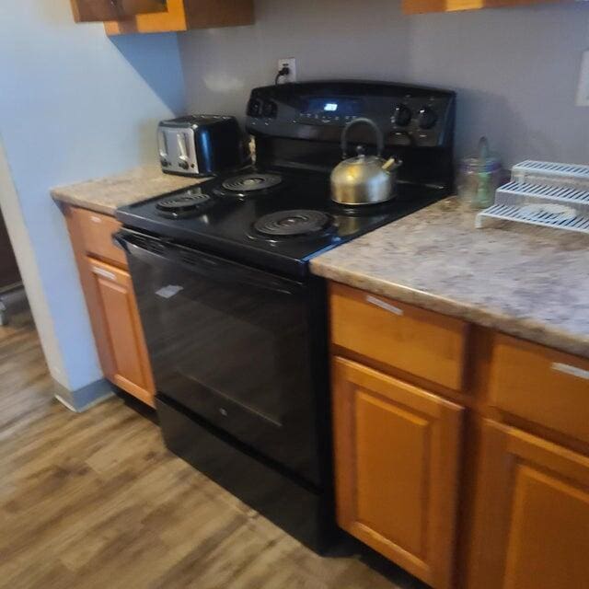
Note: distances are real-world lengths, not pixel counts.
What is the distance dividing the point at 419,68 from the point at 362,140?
247 mm

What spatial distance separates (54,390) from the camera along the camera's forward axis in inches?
97.6

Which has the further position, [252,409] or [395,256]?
[252,409]

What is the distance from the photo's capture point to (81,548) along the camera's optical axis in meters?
1.75

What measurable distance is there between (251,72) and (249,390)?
1.14 m

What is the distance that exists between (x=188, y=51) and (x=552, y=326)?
5.97 feet

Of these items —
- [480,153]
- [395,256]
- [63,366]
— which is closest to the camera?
[395,256]

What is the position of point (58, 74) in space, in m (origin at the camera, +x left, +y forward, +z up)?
(0.78, 2.00, 0.73)

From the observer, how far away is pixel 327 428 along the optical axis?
1495 millimetres

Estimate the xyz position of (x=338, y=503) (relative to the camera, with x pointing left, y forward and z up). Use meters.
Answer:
(-0.11, 1.58, -0.55)

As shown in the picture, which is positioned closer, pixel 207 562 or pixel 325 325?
pixel 325 325

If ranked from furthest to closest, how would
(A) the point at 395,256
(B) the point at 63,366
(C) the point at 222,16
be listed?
(B) the point at 63,366 → (C) the point at 222,16 → (A) the point at 395,256

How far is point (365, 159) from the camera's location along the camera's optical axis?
5.12 feet

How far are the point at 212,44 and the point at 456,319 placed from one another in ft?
5.06

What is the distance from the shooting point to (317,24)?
72.7 inches

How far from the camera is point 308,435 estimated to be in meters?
1.50

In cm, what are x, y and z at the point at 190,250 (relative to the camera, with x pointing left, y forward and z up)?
(27, 157, 11)

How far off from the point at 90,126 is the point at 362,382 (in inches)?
55.2

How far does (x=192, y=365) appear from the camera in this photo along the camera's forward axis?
5.87 ft

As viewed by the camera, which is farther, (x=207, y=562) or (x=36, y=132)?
(x=36, y=132)

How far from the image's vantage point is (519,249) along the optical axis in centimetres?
128

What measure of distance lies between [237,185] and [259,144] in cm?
27

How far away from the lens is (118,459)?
210cm
